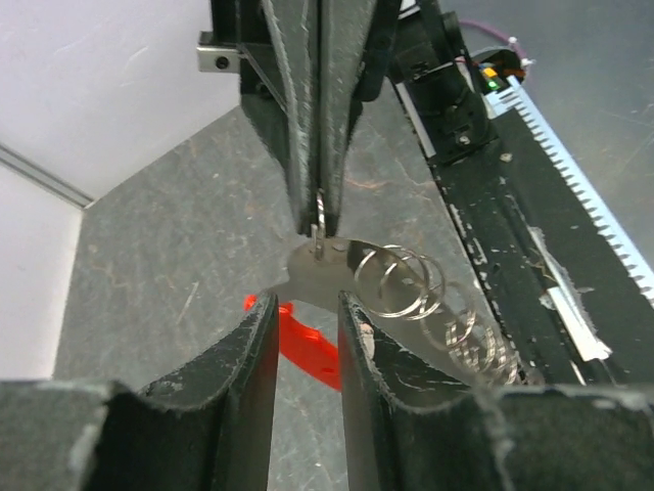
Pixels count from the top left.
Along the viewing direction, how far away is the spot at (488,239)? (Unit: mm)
Looks like 460 mm.
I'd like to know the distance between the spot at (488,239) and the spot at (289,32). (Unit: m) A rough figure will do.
0.38 m or so.
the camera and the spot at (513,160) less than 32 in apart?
Yep
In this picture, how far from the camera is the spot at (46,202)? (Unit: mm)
It's about 906 mm away.
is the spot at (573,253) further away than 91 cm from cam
Nope
